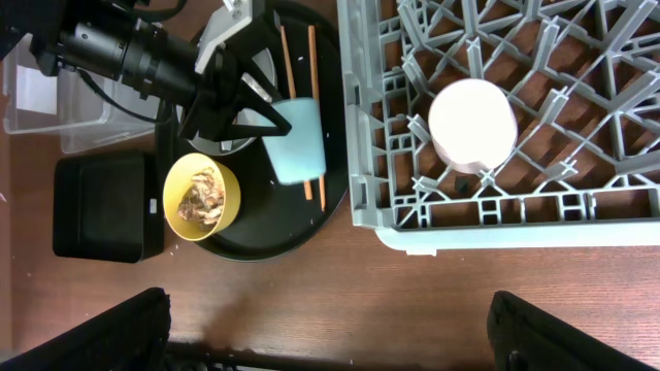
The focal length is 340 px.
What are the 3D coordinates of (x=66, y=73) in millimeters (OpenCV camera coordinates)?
(-537, -229, 682)

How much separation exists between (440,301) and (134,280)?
0.52 m

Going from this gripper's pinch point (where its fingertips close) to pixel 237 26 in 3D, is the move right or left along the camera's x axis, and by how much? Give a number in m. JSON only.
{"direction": "left", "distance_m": 0.070}

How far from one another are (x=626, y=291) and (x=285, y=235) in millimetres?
354

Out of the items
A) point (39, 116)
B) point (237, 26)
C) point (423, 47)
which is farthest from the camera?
point (39, 116)

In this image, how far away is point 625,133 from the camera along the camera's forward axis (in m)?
0.29

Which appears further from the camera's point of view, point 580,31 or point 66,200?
point 66,200

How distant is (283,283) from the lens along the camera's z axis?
0.45m

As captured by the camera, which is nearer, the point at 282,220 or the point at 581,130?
the point at 581,130

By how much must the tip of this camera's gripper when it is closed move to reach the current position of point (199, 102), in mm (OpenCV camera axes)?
(-108, -105, 188)

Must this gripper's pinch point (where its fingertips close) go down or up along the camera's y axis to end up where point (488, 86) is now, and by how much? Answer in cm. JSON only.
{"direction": "up", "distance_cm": 10.7}

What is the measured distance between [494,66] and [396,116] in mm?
109

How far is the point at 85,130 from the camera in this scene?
1.862ft

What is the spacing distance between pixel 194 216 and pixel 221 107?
24.5 centimetres

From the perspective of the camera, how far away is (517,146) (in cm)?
31.8

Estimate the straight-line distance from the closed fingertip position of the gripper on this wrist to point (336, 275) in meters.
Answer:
0.33

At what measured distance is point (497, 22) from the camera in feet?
1.07

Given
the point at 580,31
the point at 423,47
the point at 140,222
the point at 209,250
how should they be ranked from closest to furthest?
the point at 580,31, the point at 423,47, the point at 209,250, the point at 140,222

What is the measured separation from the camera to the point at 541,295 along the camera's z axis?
31.6 centimetres

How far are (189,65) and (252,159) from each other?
7.97 inches

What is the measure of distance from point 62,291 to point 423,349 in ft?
2.40

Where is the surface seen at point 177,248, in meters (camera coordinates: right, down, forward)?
(-0.242, 0.104, 0.541)

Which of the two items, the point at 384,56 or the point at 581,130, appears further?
the point at 384,56

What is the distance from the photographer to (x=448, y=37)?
34.9 centimetres

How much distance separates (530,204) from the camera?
0.31m

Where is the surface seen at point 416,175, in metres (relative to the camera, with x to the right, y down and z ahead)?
(0.095, -0.010, 0.356)

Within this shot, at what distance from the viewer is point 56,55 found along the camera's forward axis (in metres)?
0.25
